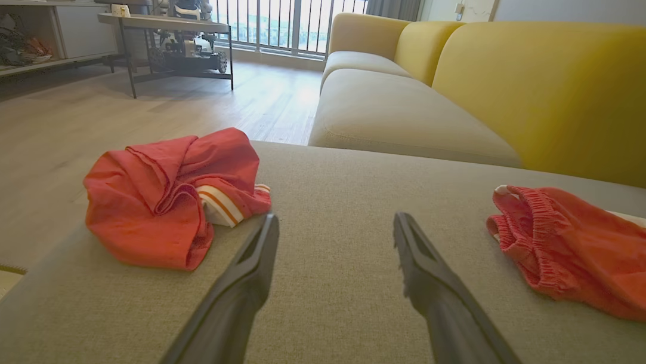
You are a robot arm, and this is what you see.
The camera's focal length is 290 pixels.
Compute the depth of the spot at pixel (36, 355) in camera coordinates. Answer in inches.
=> 7.8 in.
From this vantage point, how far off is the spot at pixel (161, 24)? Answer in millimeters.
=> 1713 mm.
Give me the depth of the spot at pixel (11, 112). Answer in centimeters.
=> 151.9 cm.
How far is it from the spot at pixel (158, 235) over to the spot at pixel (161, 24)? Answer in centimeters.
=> 192.1 cm.
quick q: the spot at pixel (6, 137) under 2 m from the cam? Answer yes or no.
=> Yes.
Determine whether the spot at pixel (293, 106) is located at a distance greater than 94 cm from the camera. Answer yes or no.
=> Yes.
